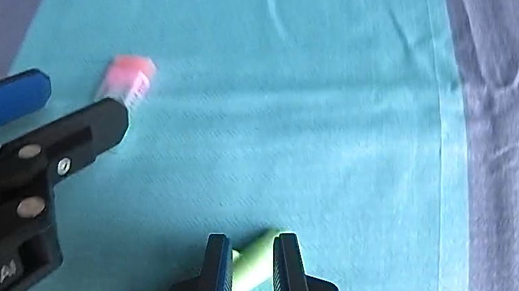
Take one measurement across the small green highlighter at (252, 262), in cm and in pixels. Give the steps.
Real size ~ 1.6 cm
Edge pixels: (242, 247), (265, 281)
Apparent size = sqrt((265 - 242)**2 + (281 - 247)**2) = 41 px
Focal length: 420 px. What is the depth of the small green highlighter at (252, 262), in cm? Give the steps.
Depth = focal length * real size / apparent size = 420 * 1.6 / 41 = 16.4 cm
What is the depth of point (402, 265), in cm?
14.7
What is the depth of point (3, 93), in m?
0.15
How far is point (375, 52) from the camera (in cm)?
18.5
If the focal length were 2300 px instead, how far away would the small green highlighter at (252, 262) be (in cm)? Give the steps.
Depth = focal length * real size / apparent size = 2300 * 1.6 / 41 = 89.8 cm
